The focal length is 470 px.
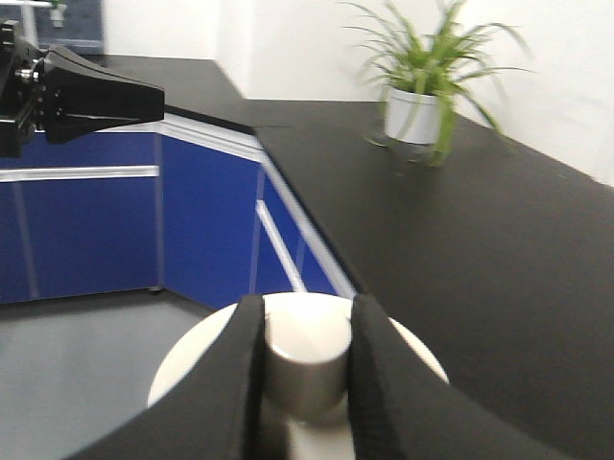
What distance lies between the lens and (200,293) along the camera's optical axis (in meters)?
1.589

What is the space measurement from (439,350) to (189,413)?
50.8cm

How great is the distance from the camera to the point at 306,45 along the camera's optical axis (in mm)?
1469

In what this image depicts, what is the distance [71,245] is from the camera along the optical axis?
1.531m

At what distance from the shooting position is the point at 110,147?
142.1cm

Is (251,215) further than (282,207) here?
Yes

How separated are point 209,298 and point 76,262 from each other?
0.456 m

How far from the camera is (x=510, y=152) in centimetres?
123.5

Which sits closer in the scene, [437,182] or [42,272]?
[437,182]

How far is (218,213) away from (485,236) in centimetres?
83.6

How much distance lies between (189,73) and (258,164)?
2.361 feet

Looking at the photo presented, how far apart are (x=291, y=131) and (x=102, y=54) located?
1089 mm

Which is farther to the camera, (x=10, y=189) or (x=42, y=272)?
(x=42, y=272)

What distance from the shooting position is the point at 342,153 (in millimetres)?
1098

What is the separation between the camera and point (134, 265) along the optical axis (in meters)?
1.629

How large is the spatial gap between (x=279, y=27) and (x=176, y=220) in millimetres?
681

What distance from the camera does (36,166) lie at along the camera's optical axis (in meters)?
1.390

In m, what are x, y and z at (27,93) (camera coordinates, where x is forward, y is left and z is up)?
(0.276, 0.166, 0.070)

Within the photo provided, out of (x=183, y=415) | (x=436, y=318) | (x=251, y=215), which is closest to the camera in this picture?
(x=183, y=415)

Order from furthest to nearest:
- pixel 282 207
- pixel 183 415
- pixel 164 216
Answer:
1. pixel 164 216
2. pixel 282 207
3. pixel 183 415

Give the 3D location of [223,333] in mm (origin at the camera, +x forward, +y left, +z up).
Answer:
(98, 18, -25)

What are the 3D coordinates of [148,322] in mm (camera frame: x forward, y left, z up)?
(1645, 567, -383)

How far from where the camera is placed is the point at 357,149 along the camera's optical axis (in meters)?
1.129
